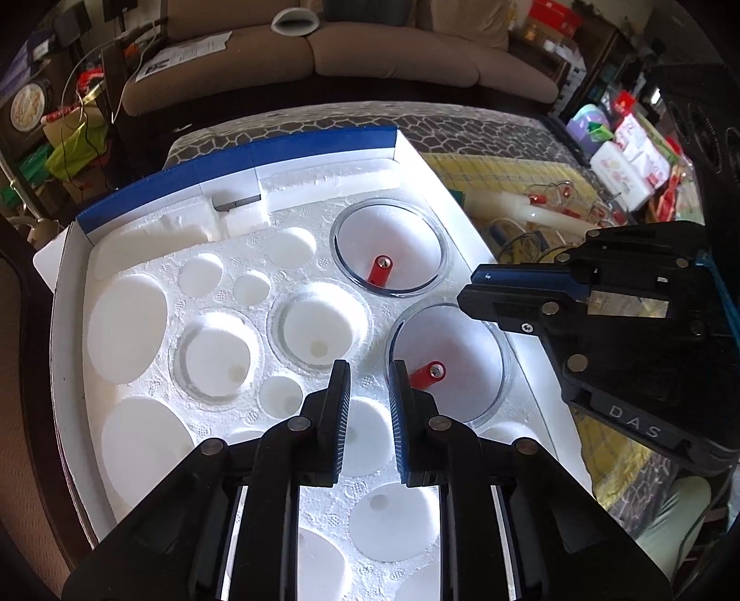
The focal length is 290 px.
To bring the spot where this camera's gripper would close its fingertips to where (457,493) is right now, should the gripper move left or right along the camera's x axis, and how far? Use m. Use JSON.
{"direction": "right", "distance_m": 0.021}

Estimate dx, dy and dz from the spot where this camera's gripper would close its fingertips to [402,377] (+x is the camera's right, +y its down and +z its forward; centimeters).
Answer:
(1.3, -0.4, -2.4)

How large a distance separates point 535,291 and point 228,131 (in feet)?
1.41

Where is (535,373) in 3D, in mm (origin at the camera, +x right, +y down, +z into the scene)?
(96, 43, 138)

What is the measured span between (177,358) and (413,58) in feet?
3.44

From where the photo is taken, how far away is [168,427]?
4.23 inches

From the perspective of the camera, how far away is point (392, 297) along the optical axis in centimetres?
15.7

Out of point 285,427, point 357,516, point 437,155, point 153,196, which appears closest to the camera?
point 285,427

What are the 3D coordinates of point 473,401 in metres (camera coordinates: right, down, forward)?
(0.057, 0.055, 0.139)

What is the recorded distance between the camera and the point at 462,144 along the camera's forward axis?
0.39 metres

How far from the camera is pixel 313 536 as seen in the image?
9.8cm

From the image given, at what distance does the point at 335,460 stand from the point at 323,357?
0.242 feet

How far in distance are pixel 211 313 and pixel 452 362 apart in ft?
0.44

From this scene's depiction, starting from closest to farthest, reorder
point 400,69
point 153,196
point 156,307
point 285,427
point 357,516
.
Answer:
point 285,427
point 357,516
point 156,307
point 153,196
point 400,69

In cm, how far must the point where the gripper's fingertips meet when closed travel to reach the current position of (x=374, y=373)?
0.9

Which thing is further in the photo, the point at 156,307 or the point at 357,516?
the point at 156,307

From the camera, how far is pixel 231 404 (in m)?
0.12

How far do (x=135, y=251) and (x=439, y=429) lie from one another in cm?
20.6

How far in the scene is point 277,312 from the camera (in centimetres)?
14.6

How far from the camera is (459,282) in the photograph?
0.17m

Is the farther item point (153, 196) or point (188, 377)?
point (153, 196)

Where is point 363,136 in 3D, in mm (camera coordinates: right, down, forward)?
(-3, -124, 194)

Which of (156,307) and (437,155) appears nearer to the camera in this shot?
(156,307)

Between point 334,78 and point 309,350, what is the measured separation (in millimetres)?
912

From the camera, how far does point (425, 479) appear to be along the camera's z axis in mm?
66

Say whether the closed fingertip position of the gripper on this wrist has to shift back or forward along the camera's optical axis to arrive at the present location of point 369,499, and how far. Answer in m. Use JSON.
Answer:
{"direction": "back", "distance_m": 0.020}

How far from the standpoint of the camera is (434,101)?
866 mm
